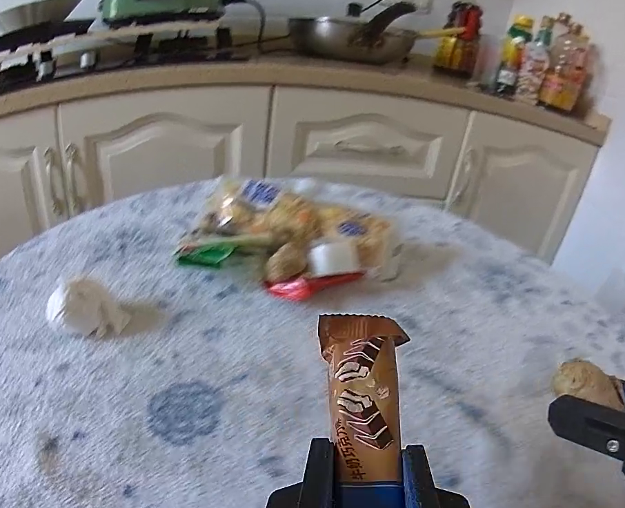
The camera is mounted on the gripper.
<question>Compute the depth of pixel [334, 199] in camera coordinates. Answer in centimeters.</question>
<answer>42.7 cm.</answer>
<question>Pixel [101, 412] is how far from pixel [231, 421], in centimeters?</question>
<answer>7.1 cm.</answer>
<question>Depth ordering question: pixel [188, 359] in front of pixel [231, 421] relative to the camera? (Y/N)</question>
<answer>N.</answer>
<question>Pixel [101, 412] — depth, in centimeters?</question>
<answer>19.5 cm.</answer>
